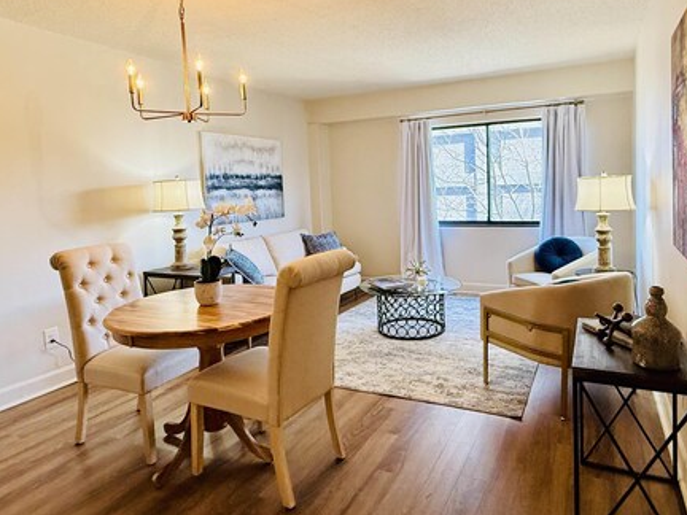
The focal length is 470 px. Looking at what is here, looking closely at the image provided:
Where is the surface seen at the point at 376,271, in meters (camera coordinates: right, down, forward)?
(0.45, 0.16, 6.25)

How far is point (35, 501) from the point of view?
225 centimetres

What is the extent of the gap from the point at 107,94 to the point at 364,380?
9.52 feet

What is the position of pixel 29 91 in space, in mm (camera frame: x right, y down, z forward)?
(-2097, -1131, 3248)

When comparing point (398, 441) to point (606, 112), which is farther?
point (606, 112)

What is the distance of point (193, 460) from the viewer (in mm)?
2257

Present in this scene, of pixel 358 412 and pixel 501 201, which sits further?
pixel 501 201

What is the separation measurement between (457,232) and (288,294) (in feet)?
13.3

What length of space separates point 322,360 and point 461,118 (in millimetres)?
4027

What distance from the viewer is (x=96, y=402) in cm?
320

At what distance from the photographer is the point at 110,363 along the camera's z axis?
252 cm

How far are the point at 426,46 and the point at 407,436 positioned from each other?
2889 millimetres

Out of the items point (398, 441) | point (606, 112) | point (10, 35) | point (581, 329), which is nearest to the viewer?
point (581, 329)

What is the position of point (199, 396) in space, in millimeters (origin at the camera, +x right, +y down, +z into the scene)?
(-628, 606, 2229)

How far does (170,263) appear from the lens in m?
4.27

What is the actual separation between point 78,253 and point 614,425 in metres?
2.99

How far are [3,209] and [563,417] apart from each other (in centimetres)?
362

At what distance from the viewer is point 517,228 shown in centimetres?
522

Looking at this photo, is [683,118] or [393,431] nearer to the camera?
[683,118]

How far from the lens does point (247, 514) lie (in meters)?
2.06

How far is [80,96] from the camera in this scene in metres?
3.52

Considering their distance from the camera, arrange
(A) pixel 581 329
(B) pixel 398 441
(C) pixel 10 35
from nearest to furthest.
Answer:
(A) pixel 581 329, (B) pixel 398 441, (C) pixel 10 35

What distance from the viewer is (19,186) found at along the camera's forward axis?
325 centimetres
